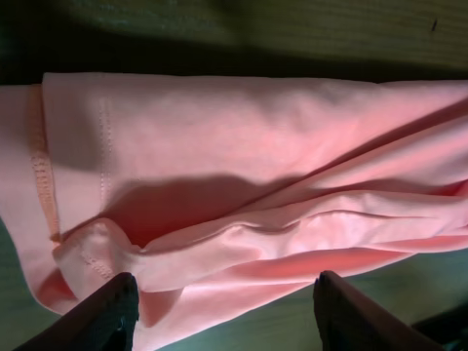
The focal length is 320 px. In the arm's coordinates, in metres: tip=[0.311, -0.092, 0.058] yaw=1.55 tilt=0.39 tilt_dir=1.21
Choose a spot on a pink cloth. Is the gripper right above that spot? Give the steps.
Pink cloth: pixel (222, 185)
Spot straight below the gripper: (181, 194)
Error right in the picture ≈ 0.019 m
Error up in the picture ≈ -0.001 m
Picture right, in the arm's axes = (cos(yaw), sin(yaw)) = (cos(1.55), sin(1.55)) = (0.021, 1.000)
Picture up, in the arm's axes = (-sin(yaw), cos(yaw)) = (-1.000, 0.021)
Move = error right × picture right + error up × picture up = 0.019 × (0.021, 1.000) + (-0.001) × (-1.000, 0.021) = (0.001, 0.019) m
New position = tip + move = (0.311, -0.092) + (0.001, 0.019) = (0.312, -0.073) m
Length of the move = √(0.001² + 0.019²) = 0.019 m
Lined up (within 0.02 m)? 0.019 < 0.02, so yes
